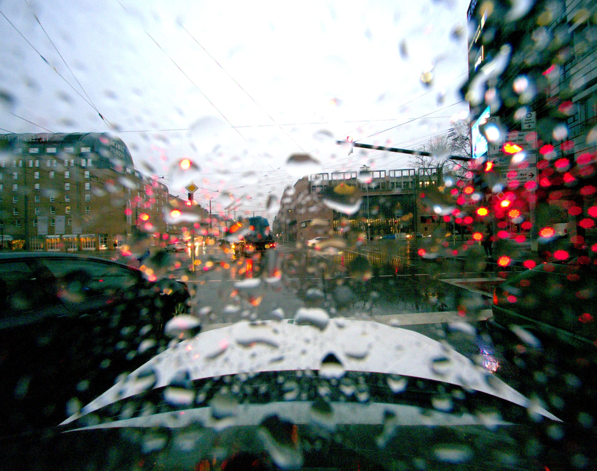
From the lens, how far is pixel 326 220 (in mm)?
68955

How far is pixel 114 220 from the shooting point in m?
54.4

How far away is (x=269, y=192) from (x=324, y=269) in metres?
13.3

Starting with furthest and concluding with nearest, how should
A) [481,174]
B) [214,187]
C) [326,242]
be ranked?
[326,242] > [481,174] > [214,187]

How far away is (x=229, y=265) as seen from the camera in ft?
39.7

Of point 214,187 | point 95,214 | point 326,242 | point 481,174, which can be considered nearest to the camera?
point 214,187

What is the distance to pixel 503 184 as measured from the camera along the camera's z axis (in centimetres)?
1195

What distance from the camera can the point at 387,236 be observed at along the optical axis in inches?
1839

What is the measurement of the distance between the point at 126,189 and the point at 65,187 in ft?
37.0

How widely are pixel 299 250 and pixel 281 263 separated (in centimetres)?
1094

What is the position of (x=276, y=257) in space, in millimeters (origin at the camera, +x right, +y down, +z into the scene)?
(-2206, 1913, 18864)

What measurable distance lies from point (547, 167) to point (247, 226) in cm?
1873

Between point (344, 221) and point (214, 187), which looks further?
point (344, 221)

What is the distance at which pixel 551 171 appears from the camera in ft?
36.5

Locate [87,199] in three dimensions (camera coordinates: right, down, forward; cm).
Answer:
(-5078, -816, 5276)

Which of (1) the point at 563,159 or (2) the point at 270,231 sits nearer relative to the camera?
(1) the point at 563,159

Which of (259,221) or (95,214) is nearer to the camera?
(259,221)

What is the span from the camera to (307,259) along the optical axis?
29.5 meters

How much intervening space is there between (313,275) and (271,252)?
1086 cm

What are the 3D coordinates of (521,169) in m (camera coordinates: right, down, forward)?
(11.54, -3.36, 11.78)

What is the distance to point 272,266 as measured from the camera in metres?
18.8

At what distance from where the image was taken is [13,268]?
70.8 inches

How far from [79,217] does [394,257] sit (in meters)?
64.4
